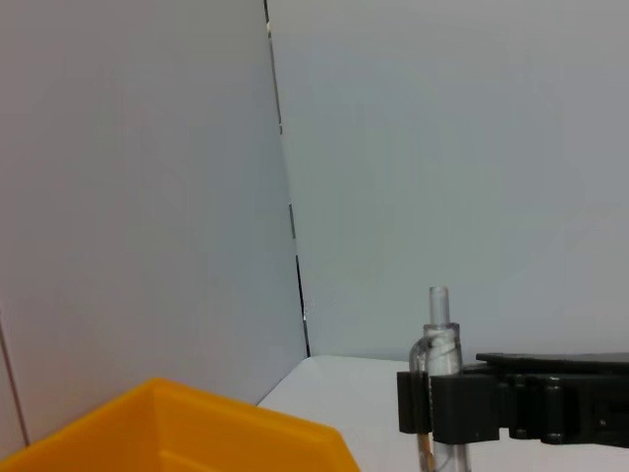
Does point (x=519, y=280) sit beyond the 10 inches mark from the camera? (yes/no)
Yes.

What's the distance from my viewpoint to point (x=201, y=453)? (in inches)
18 inches.

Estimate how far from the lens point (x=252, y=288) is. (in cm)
67 centimeters.

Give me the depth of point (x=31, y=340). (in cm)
42 centimeters.

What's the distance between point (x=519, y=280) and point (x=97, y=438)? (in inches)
18 inches.

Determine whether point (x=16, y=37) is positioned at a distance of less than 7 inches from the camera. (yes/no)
No.

